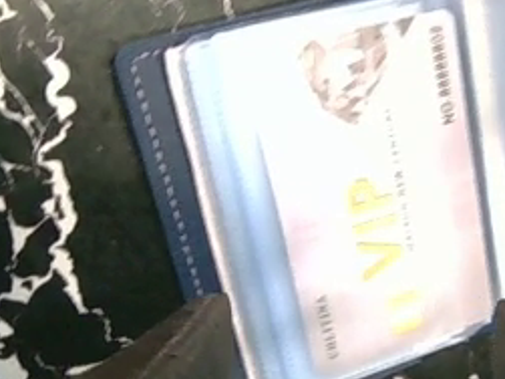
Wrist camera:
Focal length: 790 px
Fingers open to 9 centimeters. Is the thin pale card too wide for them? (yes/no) no
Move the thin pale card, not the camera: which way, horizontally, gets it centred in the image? left
